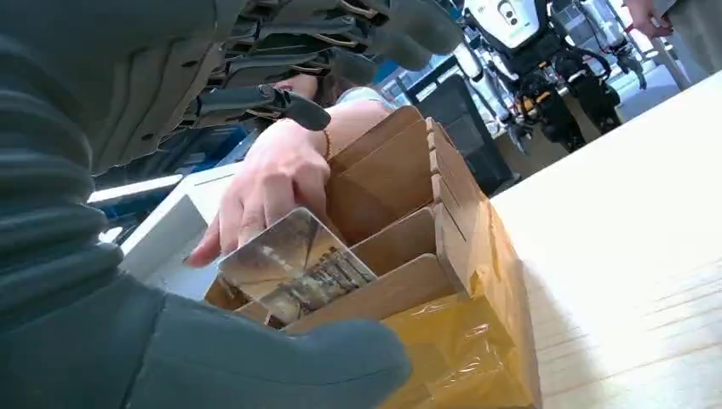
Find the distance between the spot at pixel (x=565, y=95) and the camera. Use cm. Somewhere near 125.0 cm.
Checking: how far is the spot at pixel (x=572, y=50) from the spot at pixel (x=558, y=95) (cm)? 14.5 cm
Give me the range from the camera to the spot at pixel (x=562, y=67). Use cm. It's roughly 123.7 cm from the lens.
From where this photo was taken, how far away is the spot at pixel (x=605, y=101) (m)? The spot at pixel (x=605, y=101) sits about 1.175 m away.
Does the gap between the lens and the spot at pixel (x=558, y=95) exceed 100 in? No
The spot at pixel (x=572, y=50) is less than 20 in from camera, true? No
